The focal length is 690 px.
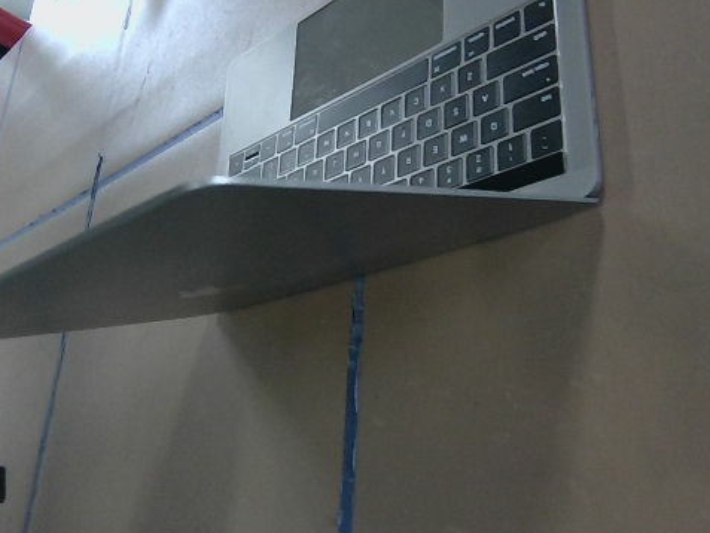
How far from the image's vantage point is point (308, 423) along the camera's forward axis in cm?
39.8

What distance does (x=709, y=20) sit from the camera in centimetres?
29.1

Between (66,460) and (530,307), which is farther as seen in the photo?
(66,460)

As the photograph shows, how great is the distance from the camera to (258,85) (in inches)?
20.93

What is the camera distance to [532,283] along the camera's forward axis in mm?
317

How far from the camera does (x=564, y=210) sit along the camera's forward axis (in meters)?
0.300

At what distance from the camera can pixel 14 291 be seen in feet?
0.771

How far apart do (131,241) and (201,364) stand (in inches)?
12.40

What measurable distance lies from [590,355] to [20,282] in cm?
21.8

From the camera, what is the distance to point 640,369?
0.890 ft

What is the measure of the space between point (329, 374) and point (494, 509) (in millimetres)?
131

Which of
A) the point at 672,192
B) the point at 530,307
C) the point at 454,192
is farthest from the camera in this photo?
the point at 530,307

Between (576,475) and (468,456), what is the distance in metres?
0.054

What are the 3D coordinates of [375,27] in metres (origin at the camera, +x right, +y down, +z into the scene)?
(0.014, -0.156, 0.447)

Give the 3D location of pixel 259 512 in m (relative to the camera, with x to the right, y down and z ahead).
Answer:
(-0.056, 0.144, 0.407)

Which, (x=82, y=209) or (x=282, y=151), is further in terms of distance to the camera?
(x=82, y=209)

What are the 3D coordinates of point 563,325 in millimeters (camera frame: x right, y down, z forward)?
(91, 26, 300)

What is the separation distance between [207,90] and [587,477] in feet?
1.538

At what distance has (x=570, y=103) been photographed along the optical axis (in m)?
0.320

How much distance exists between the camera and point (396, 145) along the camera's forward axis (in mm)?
400

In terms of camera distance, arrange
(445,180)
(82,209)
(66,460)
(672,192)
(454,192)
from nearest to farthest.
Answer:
(454,192)
(672,192)
(445,180)
(66,460)
(82,209)

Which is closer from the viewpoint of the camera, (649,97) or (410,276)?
(649,97)

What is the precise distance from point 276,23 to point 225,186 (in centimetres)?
44.7
